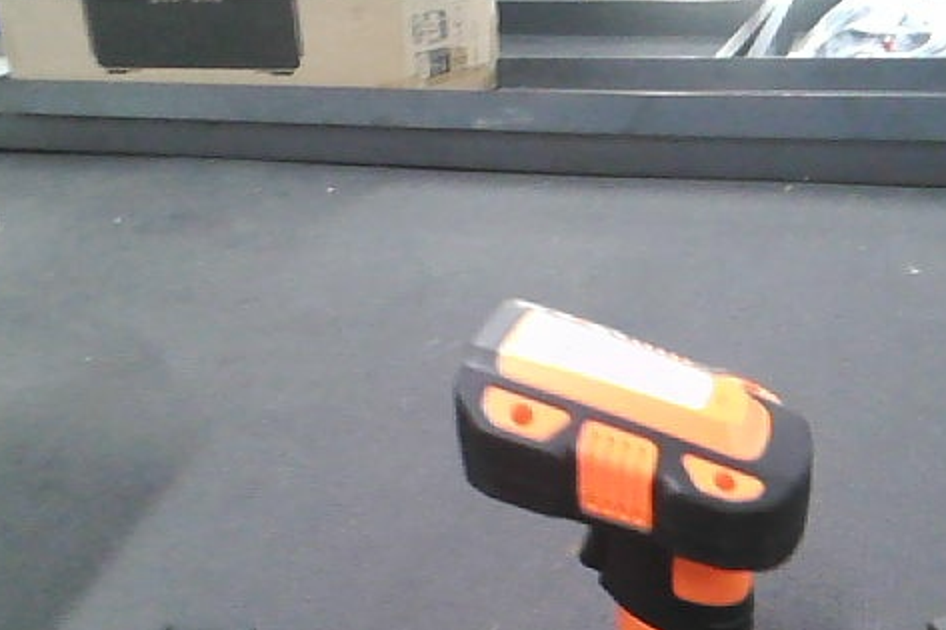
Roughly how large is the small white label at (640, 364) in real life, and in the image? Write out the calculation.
Physical size ≈ 5.9 cm
Edge pixels: (514, 329), (712, 385)
Size in the image = √((712 - 514)² + (385 - 329)²) = 206 px
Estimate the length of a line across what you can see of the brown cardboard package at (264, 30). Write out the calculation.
Physical size ≈ 52.2 cm
Edge pixels: (3, 30), (497, 30)
Size in the image = 497 - 3 = 494 px
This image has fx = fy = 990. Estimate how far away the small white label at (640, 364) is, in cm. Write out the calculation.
Depth = focal length × physical size / size in the image = 990 × 5.9 / 206 = 28.4 cm
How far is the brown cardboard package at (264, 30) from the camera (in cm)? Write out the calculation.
Depth = focal length × physical size / size in the image = 990 × 52.2 / 494 = 104.6 cm
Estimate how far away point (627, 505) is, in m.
0.27
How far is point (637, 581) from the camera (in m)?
0.30
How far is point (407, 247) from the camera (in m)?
0.82
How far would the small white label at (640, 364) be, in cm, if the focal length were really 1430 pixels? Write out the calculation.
Depth = focal length × physical size / size in the image = 1430 × 5.9 / 206 = 41.0 cm
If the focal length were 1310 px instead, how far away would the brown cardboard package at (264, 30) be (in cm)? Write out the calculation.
Depth = focal length × physical size / size in the image = 1310 × 52.2 / 494 = 138.4 cm
